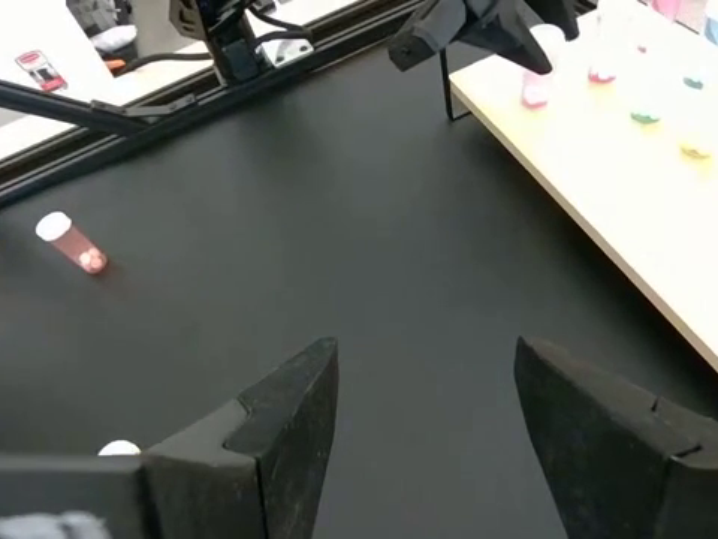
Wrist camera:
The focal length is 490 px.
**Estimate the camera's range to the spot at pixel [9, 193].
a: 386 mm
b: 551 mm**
b

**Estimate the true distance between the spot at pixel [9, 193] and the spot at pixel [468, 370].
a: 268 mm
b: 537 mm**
b

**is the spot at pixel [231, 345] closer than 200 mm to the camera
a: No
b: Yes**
a

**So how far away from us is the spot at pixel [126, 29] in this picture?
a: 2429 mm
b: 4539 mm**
a

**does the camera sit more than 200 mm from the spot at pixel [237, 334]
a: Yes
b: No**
a

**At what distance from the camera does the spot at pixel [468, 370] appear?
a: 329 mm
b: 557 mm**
a

